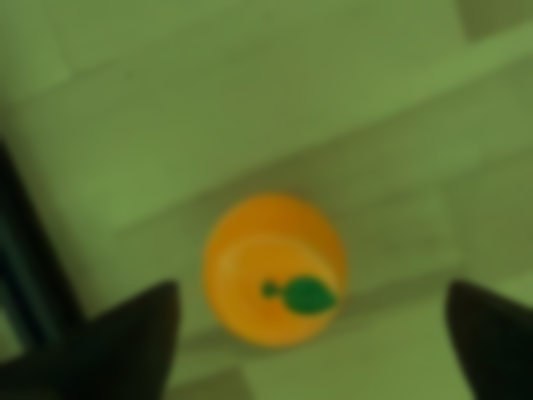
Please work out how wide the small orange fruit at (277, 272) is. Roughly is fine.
0.04 metres
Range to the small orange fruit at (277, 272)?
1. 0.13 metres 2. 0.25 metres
1
